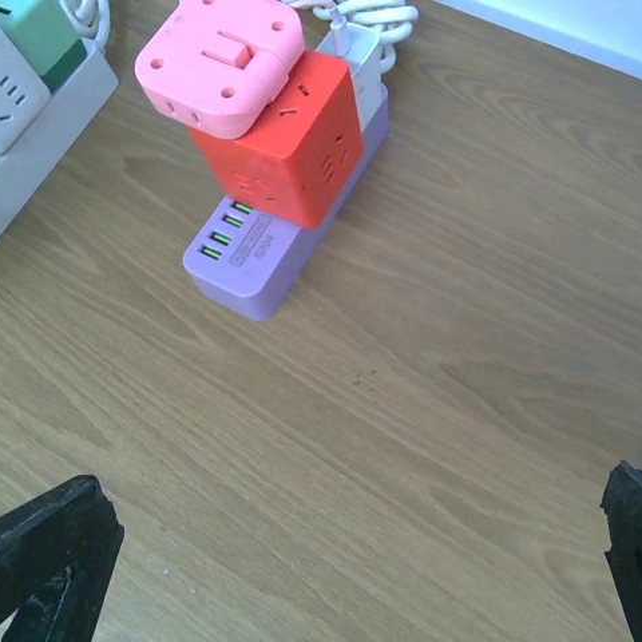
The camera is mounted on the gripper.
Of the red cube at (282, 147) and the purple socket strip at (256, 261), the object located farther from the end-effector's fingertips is the purple socket strip.
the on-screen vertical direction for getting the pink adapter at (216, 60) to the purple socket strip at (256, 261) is down
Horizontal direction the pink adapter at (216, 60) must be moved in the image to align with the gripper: right.
